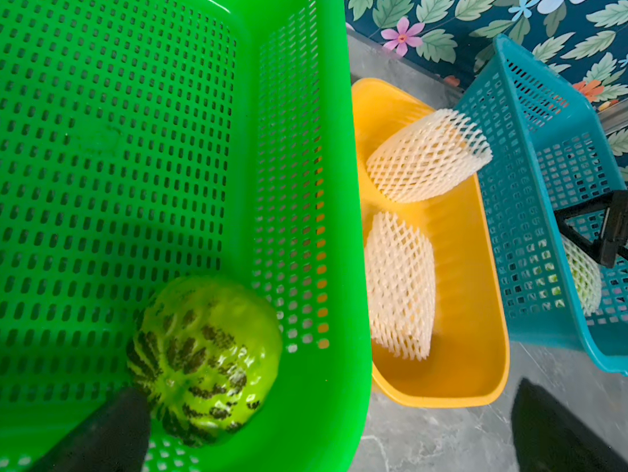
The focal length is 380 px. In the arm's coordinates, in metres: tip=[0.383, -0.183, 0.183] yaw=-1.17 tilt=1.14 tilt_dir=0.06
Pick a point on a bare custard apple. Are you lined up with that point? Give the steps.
Bare custard apple: pixel (207, 360)
Where the gripper would land, going straight down: (202, 421)
Gap right in the picture ≈ -0.004 m
Gap up in the picture ≈ 0.021 m
Picture right, in the arm's axes = (cos(yaw), sin(yaw)) = (cos(-1.17), sin(-1.17)) = (0.390, -0.921)
Picture up, in the arm's axes = (-sin(yaw), cos(yaw)) = (0.921, 0.390)
Move = gap right * picture right + gap up * picture up = -0.004 * (0.390, -0.921) + 0.021 * (0.921, 0.390) = (0.018, 0.012) m
Goal = tip + move = (0.383, -0.183) + (0.018, 0.012) = (0.401, -0.171) m
Distance to move = sqrt(0.018^2 + 0.012^2) = 0.022 m
Lined up (within 0.02 m)? 0.022 >= 0.02, so no
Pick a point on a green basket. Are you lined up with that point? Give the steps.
Green basket: pixel (58, 93)
Where the gripper would land, going straight down: (202, 421)
Gap right in the picture ≈ -0.102 m
Gap up in the picture ≈ 0.165 m
Picture right, in the arm's axes = (cos(yaw), sin(yaw)) = (cos(-1.17), sin(-1.17)) = (0.390, -0.921)
Picture up, in the arm's axes = (-sin(yaw), cos(yaw)) = (0.921, 0.390)
Move = gap right * picture right + gap up * picture up = -0.102 * (0.390, -0.921) + 0.165 * (0.921, 0.390) = (0.112, 0.158) m
Goal = tip + move = (0.383, -0.183) + (0.112, 0.158) = (0.495, -0.025) m
Distance to move = sqrt(0.112^2 + 0.158^2) = 0.194 m
Lined up (within 0.02 m)? 0.194 >= 0.02, so no
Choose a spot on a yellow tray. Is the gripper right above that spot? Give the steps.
Yellow tray: pixel (460, 371)
Where the gripper would land, going straight down: (202, 421)
Gap right in the picture ≈ 0.219 m
Gap up in the picture ≈ 0.038 m
Picture right, in the arm's axes = (cos(yaw), sin(yaw)) = (cos(-1.17), sin(-1.17)) = (0.390, -0.921)
Picture up, in the arm's axes = (-sin(yaw), cos(yaw)) = (0.921, 0.390)
Move = gap right * picture right + gap up * picture up = 0.219 * (0.390, -0.921) + 0.038 * (0.921, 0.390) = (0.120, -0.187) m
Goal = tip + move = (0.383, -0.183) + (0.120, -0.187) = (0.503, -0.370) m
Distance to move = sqrt(0.120^2 + (-0.187)^2) = 0.222 m
Lined up (within 0.02 m)? 0.222 >= 0.02, so no
